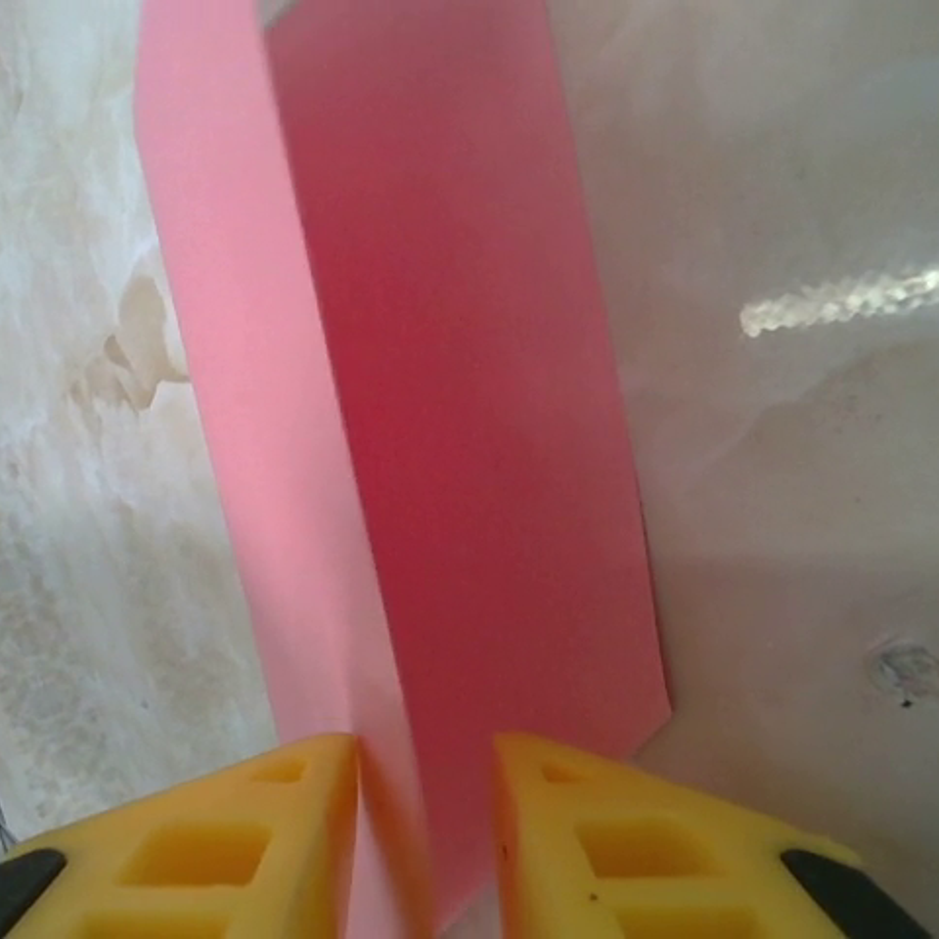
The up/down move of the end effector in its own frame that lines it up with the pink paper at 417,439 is 41 millimeters up.
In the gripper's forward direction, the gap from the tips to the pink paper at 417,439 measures 5 millimeters.
